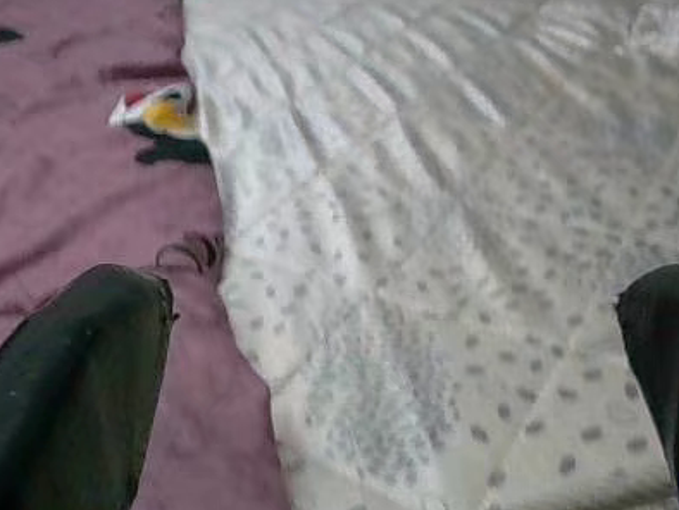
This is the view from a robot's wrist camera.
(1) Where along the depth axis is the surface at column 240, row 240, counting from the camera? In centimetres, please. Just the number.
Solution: 40.2
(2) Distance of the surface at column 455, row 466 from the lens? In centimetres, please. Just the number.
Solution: 26.3
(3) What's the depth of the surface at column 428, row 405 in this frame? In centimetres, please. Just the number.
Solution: 28.8
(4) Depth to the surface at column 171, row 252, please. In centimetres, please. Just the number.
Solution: 36.2
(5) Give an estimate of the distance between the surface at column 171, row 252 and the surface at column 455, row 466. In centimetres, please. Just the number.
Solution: 18.2
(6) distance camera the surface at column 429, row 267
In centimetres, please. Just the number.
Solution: 36.5
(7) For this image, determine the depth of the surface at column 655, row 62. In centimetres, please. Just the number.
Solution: 57.4
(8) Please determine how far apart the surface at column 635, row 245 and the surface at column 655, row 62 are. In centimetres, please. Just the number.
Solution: 28.1
